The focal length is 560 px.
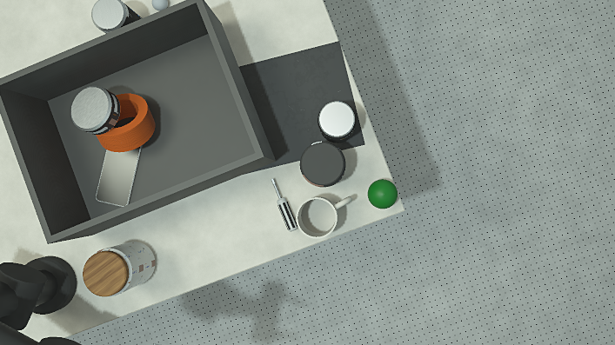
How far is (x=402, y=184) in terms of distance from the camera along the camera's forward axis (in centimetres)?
187.3

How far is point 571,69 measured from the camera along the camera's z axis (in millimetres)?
1847

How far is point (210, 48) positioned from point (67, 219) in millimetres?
426

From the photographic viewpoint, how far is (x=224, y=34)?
1101mm

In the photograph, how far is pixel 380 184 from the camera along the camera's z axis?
1.044 metres

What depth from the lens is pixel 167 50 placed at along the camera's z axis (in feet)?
3.684

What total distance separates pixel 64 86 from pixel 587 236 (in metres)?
1.615

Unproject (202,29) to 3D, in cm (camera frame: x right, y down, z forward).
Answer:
(-20.5, -27.8, 108.6)

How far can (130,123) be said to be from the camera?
1032 mm

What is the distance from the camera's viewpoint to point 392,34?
1887 millimetres

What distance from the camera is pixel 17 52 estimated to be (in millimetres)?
1148

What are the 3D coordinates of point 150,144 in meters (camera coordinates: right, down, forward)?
(-0.315, -0.056, 1.121)

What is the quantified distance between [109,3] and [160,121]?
240 millimetres

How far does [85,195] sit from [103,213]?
50 millimetres

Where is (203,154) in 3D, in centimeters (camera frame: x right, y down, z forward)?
(-20.6, -3.6, 111.3)

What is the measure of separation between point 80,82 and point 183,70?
0.204 metres

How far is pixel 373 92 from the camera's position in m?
1.887
